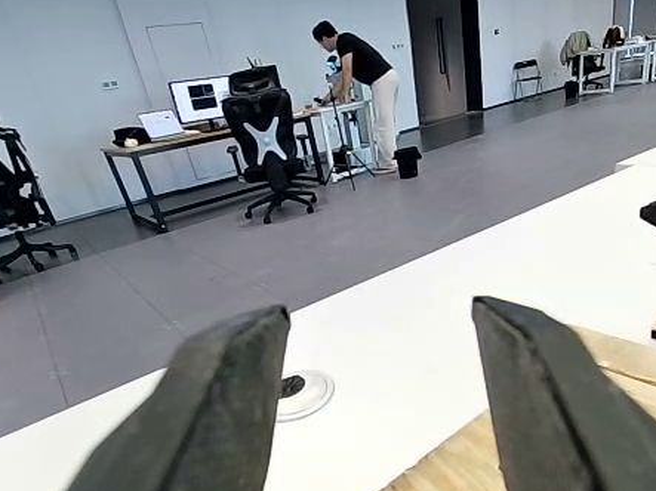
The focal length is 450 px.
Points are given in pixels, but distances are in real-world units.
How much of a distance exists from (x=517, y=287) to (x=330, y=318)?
0.203 m

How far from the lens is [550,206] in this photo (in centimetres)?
68.0

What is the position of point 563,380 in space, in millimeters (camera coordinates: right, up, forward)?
(33, -19, 60)

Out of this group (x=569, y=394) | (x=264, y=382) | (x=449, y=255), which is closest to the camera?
(x=569, y=394)

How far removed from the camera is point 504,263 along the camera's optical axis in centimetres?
52.6

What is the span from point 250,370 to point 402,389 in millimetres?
291

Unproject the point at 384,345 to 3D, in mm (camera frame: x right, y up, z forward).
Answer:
(53, -94, 408)

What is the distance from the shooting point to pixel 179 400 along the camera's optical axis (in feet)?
0.204

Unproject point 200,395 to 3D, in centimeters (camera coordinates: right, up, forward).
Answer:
(-1.8, -2.1, 6.2)

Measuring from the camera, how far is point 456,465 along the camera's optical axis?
0.217m

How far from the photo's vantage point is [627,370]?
0.269 metres

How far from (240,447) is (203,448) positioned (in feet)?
0.037

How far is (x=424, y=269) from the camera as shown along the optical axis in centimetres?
55.6

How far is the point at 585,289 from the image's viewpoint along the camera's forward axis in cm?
43.6

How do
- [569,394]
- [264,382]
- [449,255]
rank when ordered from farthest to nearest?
1. [449,255]
2. [264,382]
3. [569,394]

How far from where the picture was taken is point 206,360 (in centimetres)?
6.9

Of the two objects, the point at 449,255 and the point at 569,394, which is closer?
the point at 569,394

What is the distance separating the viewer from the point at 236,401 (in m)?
0.070

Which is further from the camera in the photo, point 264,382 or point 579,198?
point 579,198

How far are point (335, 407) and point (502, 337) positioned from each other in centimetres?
28.4

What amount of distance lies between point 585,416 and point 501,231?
610 millimetres

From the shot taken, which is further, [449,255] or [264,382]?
[449,255]

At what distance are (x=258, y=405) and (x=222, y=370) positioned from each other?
1.5cm
